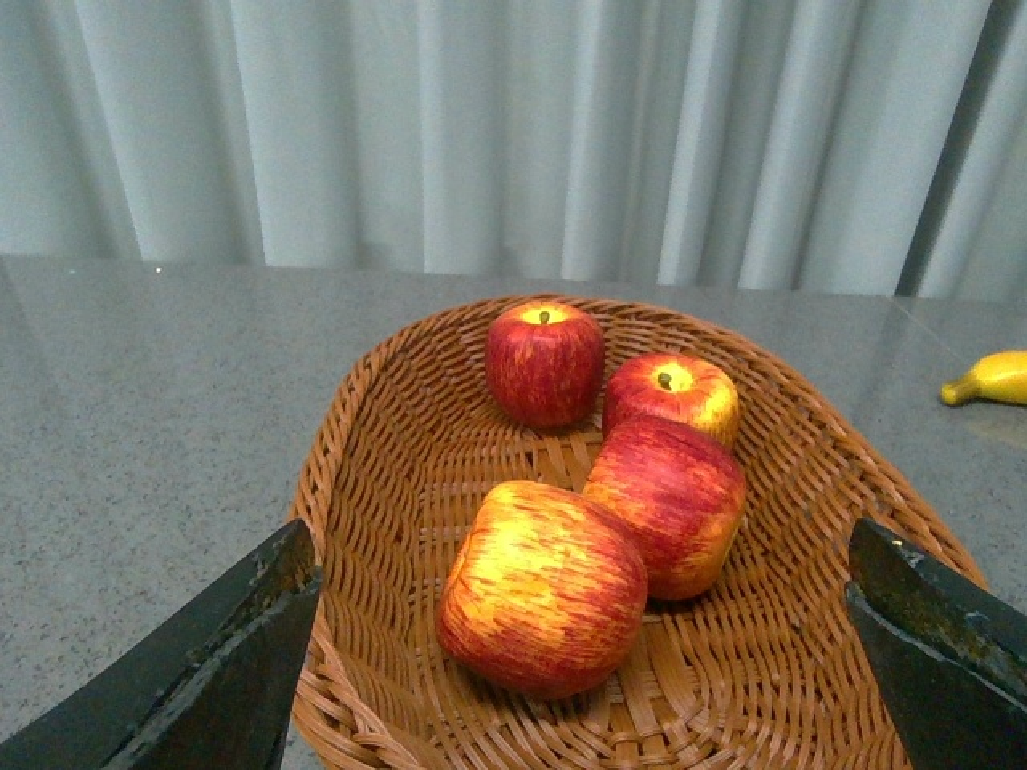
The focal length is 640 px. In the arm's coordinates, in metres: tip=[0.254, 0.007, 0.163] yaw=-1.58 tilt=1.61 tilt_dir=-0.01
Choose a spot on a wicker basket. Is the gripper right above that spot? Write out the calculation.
Wicker basket: pixel (746, 674)
Where the gripper would land: below the picture
Error right in the picture ≈ 0.083 m
Error up in the picture ≈ 0.082 m
Picture right, in the arm's axes = (cos(yaw), sin(yaw)) = (cos(-1.58), sin(-1.58)) = (-0.009, -1.000)
Picture up, in the arm's axes = (-sin(yaw), cos(yaw)) = (1.000, -0.009)
Move = error right * picture right + error up * picture up = 0.083 * (-0.009, -1.000) + 0.082 * (1.000, -0.009) = (0.081, -0.084) m
Target = tip + move = (0.254, 0.007) + (0.081, -0.084) = (0.335, -0.077) m
Distance to move = sqrt(0.081^2 + (-0.084)^2) = 0.117 m
Lined up (within 0.02 m)? 0.117 >= 0.02, so no
